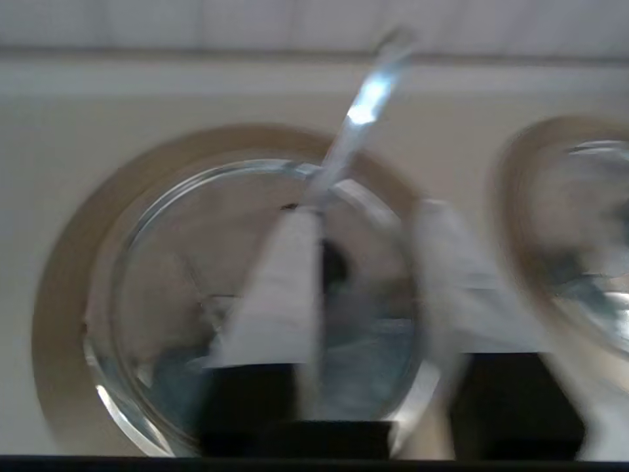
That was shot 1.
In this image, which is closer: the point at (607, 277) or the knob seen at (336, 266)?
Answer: The knob seen at (336, 266)
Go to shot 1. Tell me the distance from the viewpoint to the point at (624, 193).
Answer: 0.45 m
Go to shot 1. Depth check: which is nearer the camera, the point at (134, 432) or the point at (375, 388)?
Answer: The point at (134, 432)
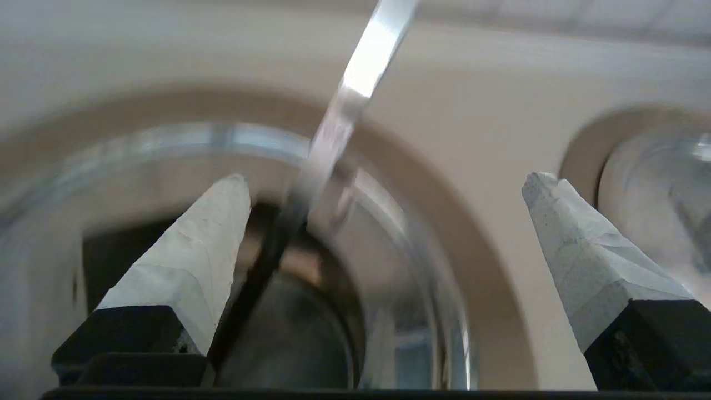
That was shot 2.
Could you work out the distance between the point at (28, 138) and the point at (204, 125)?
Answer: 0.09 m
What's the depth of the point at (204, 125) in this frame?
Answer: 0.23 m
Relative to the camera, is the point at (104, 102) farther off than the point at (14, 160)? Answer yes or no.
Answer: Yes
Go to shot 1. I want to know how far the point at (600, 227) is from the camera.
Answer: 0.42 m
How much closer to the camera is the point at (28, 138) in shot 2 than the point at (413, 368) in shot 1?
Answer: 0.12 m
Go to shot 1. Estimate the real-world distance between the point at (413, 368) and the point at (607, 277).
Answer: 0.23 m
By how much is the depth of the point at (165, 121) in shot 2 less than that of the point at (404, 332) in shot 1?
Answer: 0.10 m
